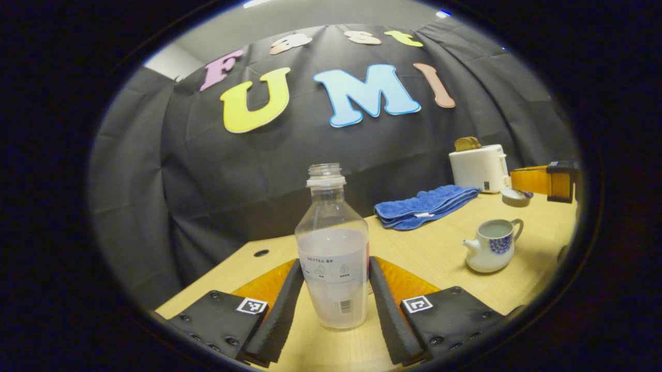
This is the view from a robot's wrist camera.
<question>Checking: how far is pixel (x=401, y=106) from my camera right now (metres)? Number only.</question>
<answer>0.520</answer>
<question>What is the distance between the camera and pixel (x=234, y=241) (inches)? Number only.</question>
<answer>22.9</answer>
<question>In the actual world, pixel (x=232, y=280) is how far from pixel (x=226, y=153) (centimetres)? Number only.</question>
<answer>51.6</answer>
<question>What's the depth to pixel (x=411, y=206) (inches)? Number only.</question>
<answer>18.9</answer>
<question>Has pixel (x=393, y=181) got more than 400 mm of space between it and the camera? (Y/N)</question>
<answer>Y</answer>
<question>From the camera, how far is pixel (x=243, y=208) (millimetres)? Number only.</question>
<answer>573</answer>
